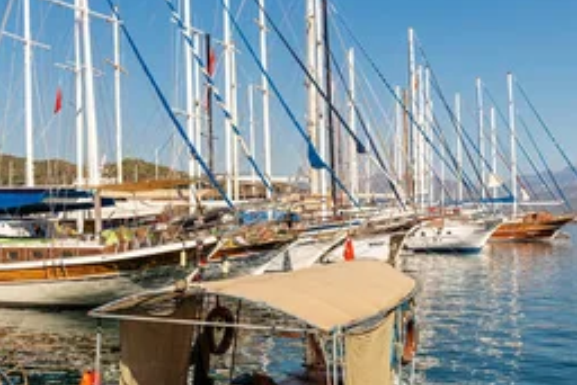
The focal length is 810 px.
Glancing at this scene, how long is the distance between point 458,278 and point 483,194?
92.0 ft

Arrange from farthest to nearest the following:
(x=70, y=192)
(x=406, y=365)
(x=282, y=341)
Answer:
1. (x=70, y=192)
2. (x=282, y=341)
3. (x=406, y=365)

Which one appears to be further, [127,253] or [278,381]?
[127,253]

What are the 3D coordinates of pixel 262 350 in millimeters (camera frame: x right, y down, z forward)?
(-892, 5374, 27679)

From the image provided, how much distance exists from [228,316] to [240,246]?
79.8 ft

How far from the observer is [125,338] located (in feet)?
43.5

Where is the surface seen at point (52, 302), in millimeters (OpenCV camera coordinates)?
(-10188, 4790, 35011)

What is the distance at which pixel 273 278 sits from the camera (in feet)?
44.4

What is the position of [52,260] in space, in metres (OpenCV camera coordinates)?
(-9.93, 2.86, 34.10)

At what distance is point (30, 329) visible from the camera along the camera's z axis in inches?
1204

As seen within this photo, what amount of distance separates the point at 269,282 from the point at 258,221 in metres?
25.4

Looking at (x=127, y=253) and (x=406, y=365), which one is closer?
(x=406, y=365)

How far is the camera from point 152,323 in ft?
44.0

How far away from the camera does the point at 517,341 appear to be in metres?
30.0

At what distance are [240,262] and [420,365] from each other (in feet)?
60.6

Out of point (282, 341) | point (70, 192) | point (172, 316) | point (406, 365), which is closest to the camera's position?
point (172, 316)

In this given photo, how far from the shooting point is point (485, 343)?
29.4 m

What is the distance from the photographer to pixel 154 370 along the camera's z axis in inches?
536

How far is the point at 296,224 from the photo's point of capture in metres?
43.8

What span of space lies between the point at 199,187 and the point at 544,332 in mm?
20625

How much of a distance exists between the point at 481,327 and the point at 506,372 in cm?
901

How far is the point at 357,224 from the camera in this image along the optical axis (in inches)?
1743
